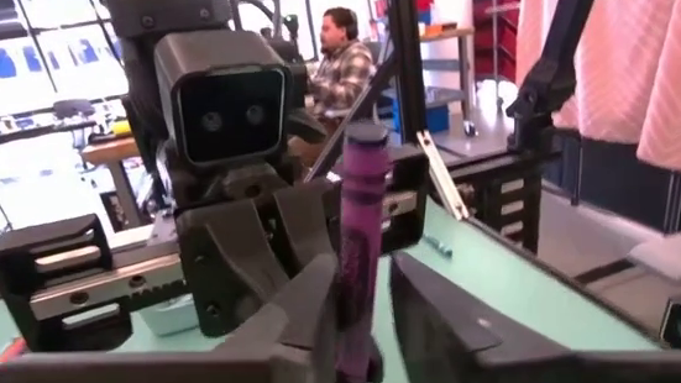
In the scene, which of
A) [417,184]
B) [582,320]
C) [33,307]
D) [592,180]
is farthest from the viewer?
[592,180]

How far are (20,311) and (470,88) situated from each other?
11.999ft

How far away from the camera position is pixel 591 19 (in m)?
1.741

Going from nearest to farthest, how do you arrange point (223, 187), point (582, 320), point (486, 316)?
point (486, 316), point (223, 187), point (582, 320)

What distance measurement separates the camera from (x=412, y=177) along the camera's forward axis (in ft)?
0.696

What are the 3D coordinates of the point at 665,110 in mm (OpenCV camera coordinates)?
(1210, -301, 1526)

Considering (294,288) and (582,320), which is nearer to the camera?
(294,288)

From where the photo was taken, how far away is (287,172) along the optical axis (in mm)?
200

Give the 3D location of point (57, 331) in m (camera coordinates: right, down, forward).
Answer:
(-0.110, 0.055, 0.150)

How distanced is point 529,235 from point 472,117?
10.036ft

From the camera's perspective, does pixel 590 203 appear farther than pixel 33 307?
Yes

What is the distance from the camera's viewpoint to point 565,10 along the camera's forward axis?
0.608 m

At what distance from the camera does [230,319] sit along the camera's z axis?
16.5 centimetres

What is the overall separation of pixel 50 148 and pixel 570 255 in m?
3.810

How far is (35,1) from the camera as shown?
3.014m

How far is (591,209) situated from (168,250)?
7.957 feet

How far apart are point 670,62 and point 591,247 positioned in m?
0.796

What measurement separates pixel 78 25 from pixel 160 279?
12.557 feet

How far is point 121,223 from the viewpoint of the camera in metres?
2.074

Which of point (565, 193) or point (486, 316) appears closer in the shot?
point (486, 316)

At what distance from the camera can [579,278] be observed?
5.312 ft

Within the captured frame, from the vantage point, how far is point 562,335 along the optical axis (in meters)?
0.340

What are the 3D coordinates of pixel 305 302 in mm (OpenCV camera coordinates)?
(-7, 21, 75)
